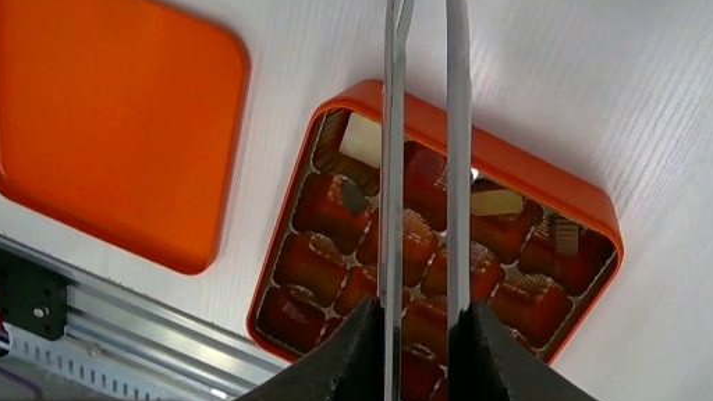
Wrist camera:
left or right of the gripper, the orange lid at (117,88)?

left

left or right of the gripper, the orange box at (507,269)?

right

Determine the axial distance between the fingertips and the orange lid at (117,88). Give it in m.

around 0.226 metres

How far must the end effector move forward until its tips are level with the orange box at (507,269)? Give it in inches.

around 4.2 inches

